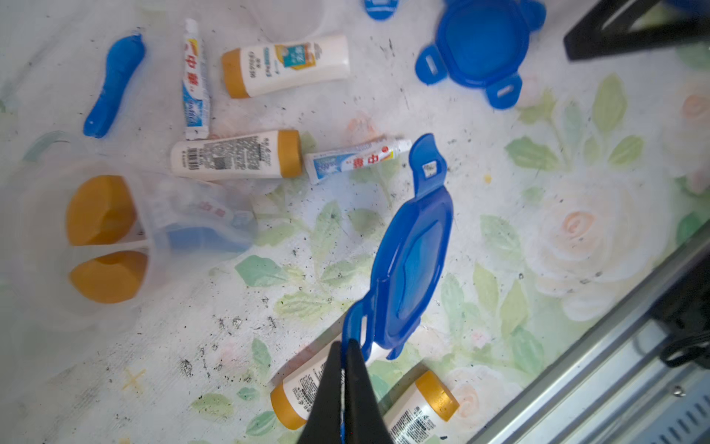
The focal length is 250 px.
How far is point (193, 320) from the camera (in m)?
0.25
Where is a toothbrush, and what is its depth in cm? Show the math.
Position in the image: (115, 84)
Opposite edges: (87, 136), (135, 34)
Span in the image = sqrt((135 - 87)^2 + (136 - 34)^2) = 113 px
Actual span ≈ 10.4 cm
Depth = focal length * actual span / span in the image = 250 * 10.4 / 113 = 23.0 cm
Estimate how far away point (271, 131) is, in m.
0.25
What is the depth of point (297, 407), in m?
0.23
